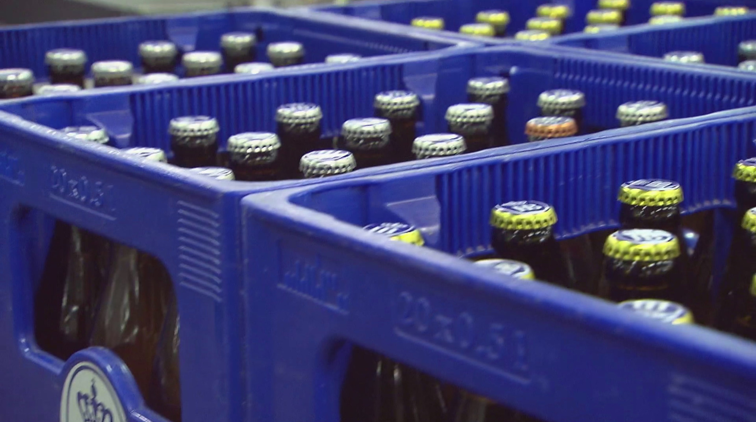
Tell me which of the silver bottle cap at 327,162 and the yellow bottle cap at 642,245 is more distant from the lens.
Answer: The silver bottle cap is further.
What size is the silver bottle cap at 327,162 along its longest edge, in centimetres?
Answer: About 3.3 cm.
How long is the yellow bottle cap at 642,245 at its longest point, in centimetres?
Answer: It comes to about 3.8 cm.
